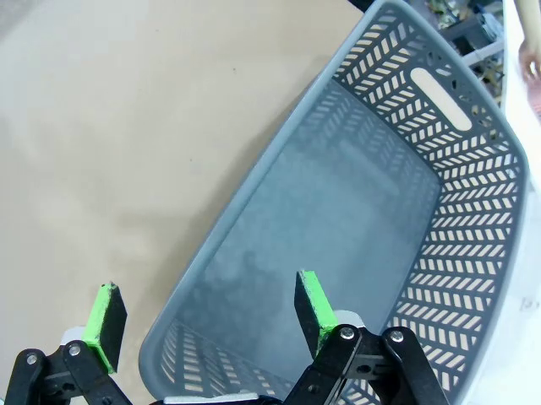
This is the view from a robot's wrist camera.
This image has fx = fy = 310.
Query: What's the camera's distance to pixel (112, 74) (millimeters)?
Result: About 221 millimeters.
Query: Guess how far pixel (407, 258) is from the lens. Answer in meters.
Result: About 0.295 meters.
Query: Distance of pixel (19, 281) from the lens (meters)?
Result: About 0.181 meters.
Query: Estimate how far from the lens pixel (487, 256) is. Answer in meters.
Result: About 0.233 meters.
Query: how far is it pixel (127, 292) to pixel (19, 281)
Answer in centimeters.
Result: About 9.5 centimeters.
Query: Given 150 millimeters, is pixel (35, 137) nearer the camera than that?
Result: No.
